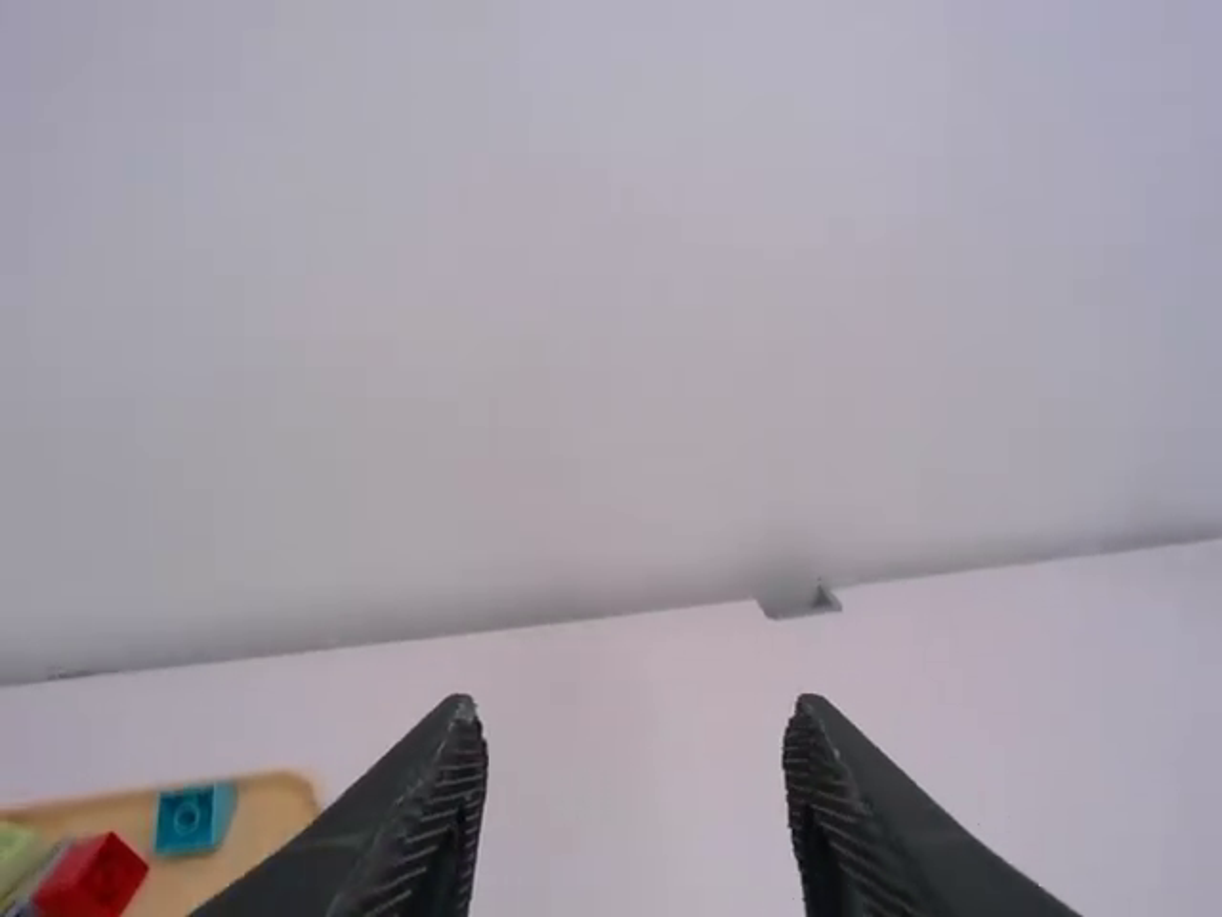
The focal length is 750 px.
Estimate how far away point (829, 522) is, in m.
0.652
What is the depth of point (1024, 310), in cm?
59.7
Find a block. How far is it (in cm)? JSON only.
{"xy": [193, 812], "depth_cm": 42.1}
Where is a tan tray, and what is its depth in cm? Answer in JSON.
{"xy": [277, 803], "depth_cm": 44.5}
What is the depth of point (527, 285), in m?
0.517
